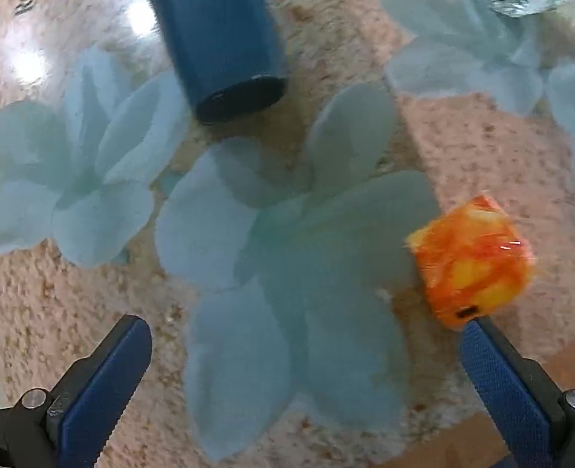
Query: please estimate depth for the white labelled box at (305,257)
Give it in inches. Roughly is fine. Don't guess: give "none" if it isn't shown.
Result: none
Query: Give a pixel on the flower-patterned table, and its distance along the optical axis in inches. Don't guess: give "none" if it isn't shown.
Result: (308,235), 8 inches
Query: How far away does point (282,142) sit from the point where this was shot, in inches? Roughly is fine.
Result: approximately 9 inches
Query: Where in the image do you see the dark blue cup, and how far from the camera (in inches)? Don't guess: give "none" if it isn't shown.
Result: (214,20), 6 inches
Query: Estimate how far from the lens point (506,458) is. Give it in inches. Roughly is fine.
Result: approximately 8 inches
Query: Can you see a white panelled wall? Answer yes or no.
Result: no
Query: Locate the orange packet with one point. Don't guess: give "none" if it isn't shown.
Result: (471,271)
